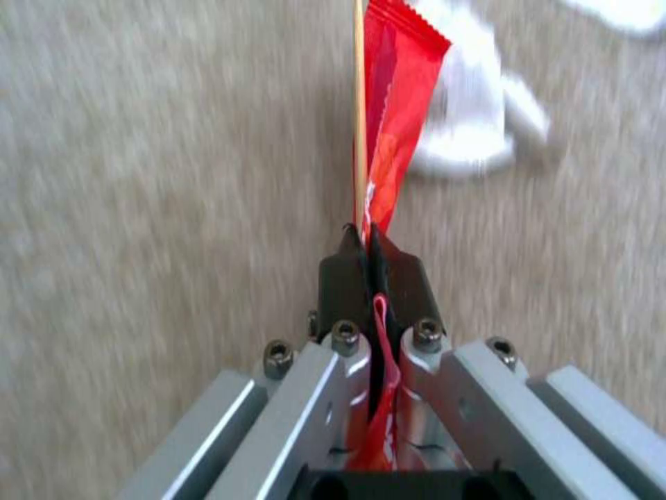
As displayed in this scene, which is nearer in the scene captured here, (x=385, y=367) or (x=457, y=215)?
(x=385, y=367)

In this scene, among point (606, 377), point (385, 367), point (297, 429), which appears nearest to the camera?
point (297, 429)

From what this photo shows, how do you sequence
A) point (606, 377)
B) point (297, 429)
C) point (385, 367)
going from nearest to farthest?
point (297, 429)
point (385, 367)
point (606, 377)

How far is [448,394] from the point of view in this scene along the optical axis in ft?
0.265

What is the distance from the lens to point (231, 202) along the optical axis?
17.2cm

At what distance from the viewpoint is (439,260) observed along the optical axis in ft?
0.533

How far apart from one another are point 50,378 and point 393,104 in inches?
6.62

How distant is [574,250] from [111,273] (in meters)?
0.220

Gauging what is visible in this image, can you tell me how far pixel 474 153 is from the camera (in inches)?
7.22

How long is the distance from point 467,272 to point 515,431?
4.11 inches

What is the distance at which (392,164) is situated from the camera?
0.149 metres

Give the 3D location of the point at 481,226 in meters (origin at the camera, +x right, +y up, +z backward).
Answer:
(0.073, 0.007, -0.168)

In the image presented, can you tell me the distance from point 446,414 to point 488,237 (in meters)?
0.101

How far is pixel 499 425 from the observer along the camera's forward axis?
6.6 centimetres

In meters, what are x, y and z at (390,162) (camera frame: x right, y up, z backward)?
(0.024, 0.027, -0.148)

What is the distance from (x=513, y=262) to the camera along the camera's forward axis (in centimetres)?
16.2

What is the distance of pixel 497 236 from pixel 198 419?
14.8cm

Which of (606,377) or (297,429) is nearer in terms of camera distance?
(297,429)

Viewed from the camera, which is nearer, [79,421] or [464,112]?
[79,421]

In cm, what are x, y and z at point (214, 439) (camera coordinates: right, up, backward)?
(-2.3, -2.8, -6.5)

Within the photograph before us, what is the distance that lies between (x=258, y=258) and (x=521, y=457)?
0.409ft

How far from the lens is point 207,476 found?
0.209 ft

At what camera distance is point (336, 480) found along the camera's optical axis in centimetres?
5.8
